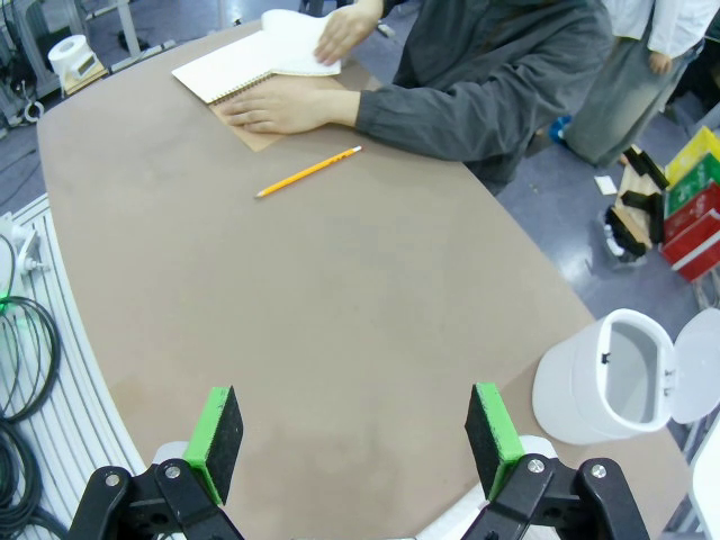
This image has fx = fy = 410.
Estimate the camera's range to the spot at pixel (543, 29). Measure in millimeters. 492 mm
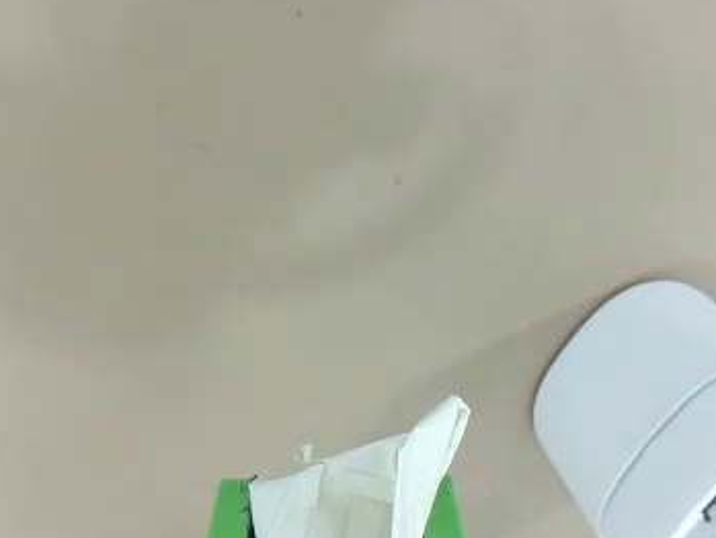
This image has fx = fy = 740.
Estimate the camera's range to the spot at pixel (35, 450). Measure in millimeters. 358 mm
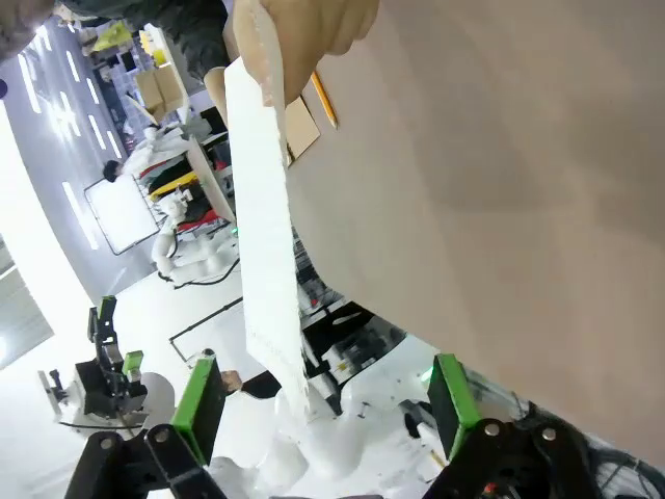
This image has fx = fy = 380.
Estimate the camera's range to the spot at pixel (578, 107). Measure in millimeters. 165 mm
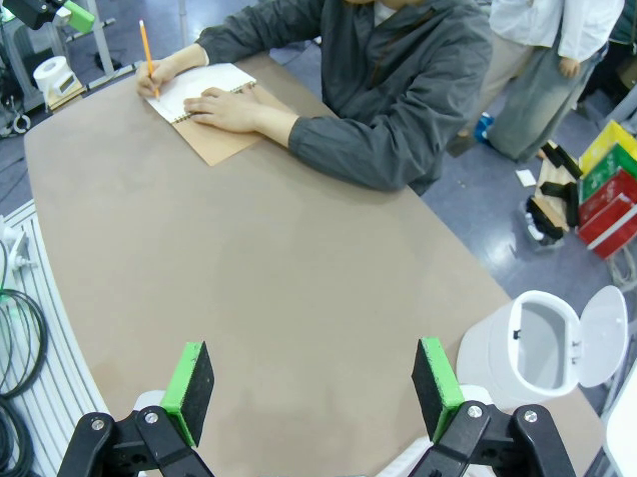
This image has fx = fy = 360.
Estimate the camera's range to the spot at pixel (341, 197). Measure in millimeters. 599 mm
